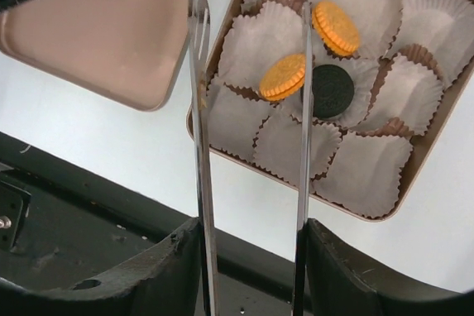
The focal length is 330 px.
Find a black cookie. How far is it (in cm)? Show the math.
Pixel: (333, 88)
Edge pixels: (333, 65), (333, 116)
Size in the image = 116 - 65 = 51 px
Real size ≈ 4.3 cm
Depth = focal length × real size / size in the image = 330 × 4.3 / 51 = 27.8 cm
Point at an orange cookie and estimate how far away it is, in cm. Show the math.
Pixel: (282, 79)
Edge pixels: (265, 98), (305, 58)
Size in the image = √((305 - 265)² + (98 - 58)²) = 57 px
Real size ≈ 4.5 cm
Depth = focal length × real size / size in the image = 330 × 4.5 / 57 = 26.1 cm
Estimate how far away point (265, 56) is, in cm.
28.6
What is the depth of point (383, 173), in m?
0.28
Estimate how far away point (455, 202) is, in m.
0.30
